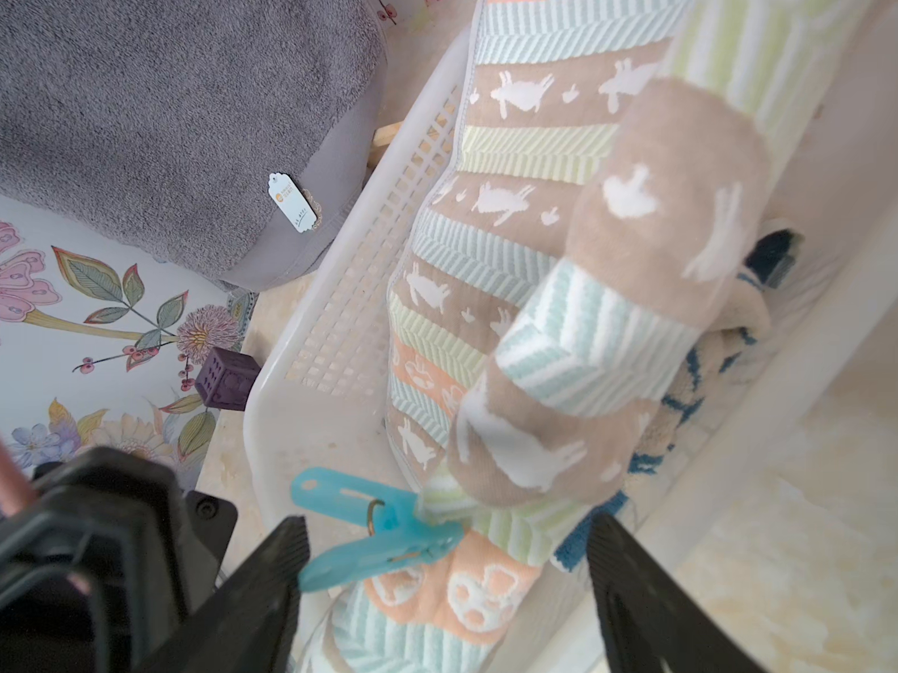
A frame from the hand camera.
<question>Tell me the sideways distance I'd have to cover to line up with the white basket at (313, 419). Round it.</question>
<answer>4 in to the left</answer>
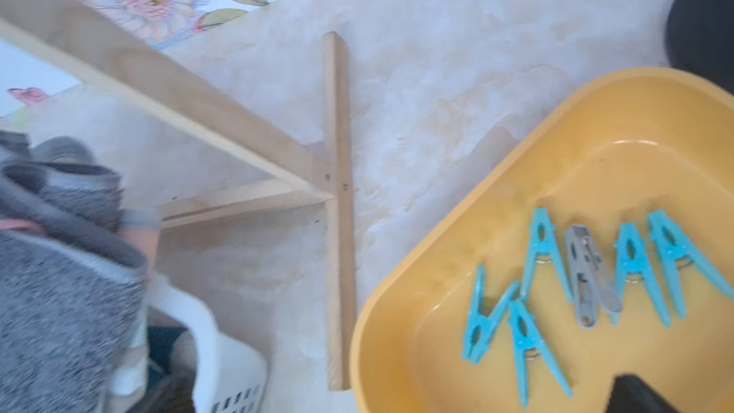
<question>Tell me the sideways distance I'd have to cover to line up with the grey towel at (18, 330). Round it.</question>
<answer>8 in to the left</answer>
